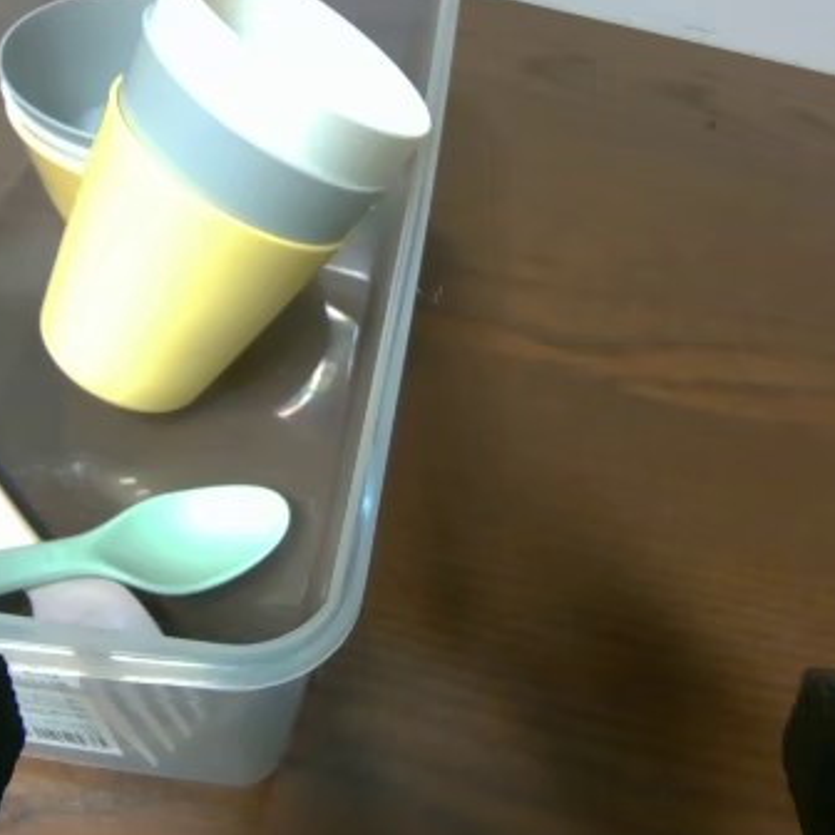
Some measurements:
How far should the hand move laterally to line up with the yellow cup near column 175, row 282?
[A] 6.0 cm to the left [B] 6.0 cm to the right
A
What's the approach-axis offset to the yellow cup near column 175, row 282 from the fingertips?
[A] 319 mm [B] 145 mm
B
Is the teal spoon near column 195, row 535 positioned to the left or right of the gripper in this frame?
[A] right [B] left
B
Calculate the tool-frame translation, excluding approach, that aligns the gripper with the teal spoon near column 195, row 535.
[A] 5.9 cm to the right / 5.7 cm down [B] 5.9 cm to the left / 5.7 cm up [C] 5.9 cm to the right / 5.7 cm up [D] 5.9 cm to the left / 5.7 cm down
D
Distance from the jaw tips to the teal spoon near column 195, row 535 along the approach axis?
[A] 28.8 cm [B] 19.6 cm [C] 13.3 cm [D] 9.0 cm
C
